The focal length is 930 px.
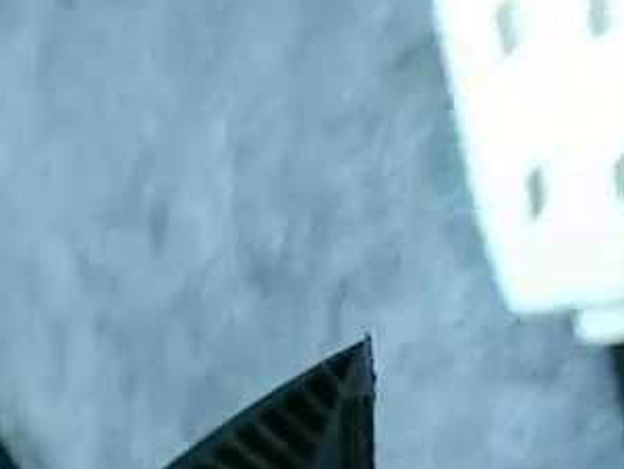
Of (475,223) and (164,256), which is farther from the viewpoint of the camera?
(164,256)

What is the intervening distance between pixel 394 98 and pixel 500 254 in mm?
35

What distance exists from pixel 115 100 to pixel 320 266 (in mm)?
49

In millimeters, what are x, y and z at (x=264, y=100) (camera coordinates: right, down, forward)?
(-8, -23, 165)

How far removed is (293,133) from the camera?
164mm

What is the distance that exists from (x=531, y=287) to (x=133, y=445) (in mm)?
102

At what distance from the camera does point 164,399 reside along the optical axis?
19.2 cm

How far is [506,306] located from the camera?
0.506ft

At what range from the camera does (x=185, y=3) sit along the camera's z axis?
16.6 cm

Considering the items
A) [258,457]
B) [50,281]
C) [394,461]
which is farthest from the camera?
[50,281]

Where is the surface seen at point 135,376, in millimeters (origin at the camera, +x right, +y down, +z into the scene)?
(-35, 29, 194)

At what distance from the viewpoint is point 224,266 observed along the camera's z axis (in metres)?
0.177

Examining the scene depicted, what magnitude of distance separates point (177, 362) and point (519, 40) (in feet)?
0.324

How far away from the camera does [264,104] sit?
6.49 inches

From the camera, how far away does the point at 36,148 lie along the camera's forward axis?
190 millimetres

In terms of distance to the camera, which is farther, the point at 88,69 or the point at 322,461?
the point at 88,69

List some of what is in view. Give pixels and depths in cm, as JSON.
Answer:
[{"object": "separate white outlet block", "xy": [577, 117], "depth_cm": 12.3}]

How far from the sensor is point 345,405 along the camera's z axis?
116 millimetres
